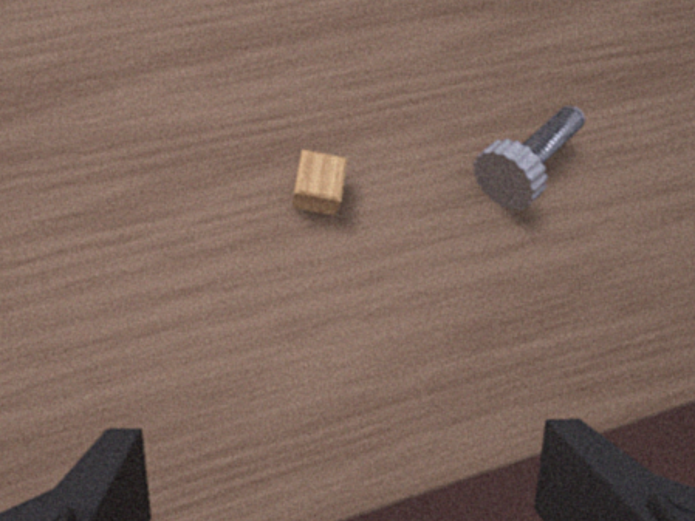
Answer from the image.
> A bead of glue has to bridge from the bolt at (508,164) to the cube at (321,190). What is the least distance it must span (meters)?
0.07m
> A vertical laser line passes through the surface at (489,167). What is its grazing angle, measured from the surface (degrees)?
0 deg
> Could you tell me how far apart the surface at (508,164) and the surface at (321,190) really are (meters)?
0.10m
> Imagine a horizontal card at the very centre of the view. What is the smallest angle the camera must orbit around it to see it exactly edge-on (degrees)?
72 deg
